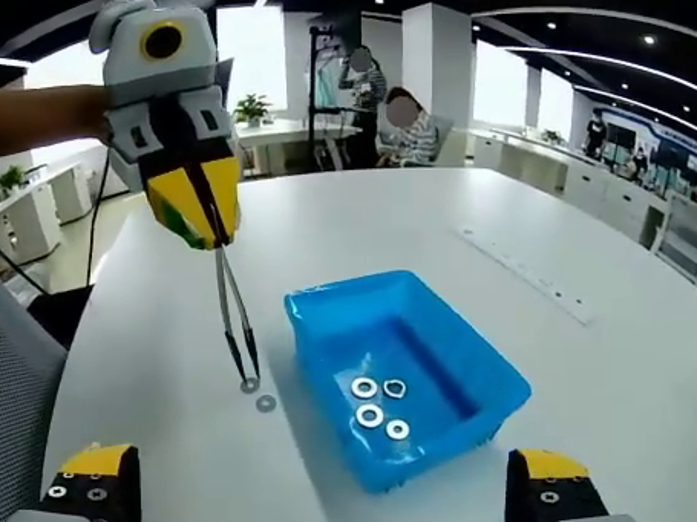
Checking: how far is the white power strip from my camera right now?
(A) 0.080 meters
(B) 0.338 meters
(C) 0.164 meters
(B)
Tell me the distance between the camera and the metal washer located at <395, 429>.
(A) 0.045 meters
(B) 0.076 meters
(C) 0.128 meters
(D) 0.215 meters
(D)
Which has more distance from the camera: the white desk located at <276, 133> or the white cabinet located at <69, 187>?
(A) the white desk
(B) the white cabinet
(B)
